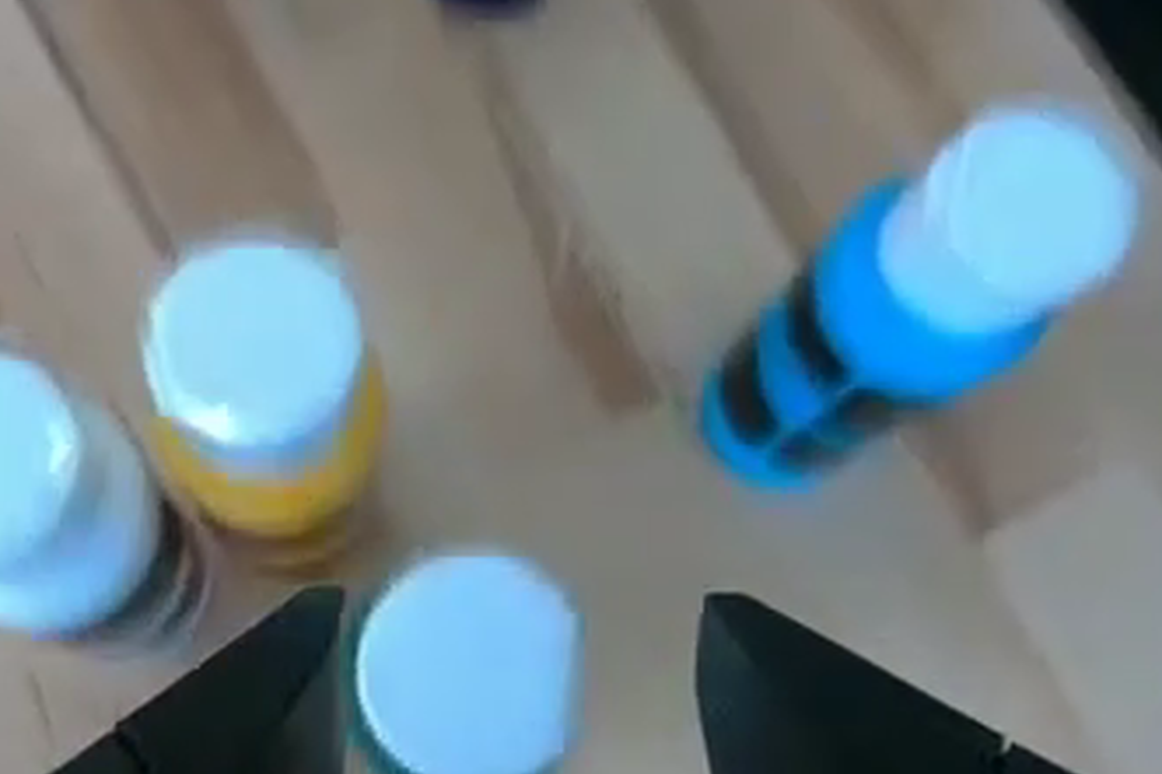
<question>Cutting away the image from the top down, is the yellow bottle near 264,372 gone before the white bottle near 8,495?</question>
<answer>Yes</answer>
<question>Would pushing the blue bottle near 971,246 to the right, as seen from the camera, move it toward the yellow bottle near 264,372?</question>
<answer>No</answer>
<question>Pushing the yellow bottle near 264,372 away from the blue bottle near 971,246: right or left, camera view?</question>
<answer>Left</answer>
